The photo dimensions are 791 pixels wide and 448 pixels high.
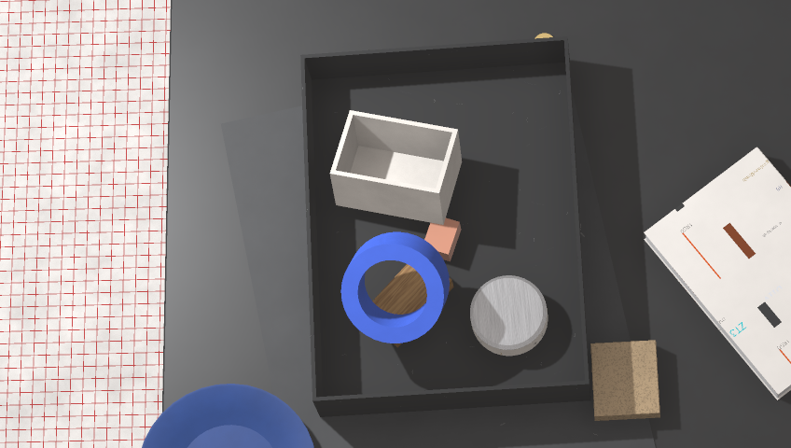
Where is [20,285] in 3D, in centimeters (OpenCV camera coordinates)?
(-50.9, 8.3, 421.8)

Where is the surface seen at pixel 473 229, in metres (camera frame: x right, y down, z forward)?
(0.087, 0.006, 3.493)

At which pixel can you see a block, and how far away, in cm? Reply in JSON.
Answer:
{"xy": [444, 237], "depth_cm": 346.3}

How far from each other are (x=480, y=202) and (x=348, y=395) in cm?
28.6

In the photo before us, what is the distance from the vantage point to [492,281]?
3438mm

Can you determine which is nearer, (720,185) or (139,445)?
(720,185)

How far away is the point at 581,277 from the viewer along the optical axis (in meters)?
3.391

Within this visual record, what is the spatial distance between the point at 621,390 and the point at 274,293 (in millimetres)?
407

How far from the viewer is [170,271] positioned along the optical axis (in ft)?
11.530

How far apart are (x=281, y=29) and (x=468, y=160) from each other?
0.272 meters

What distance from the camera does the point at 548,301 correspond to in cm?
346.1

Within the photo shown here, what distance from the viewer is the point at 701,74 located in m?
3.528

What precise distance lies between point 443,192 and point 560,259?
157mm

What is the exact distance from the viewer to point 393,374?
3452 millimetres

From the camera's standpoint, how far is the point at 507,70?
11.630 ft

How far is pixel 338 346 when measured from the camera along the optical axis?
3467 mm

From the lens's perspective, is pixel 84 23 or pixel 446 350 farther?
pixel 84 23
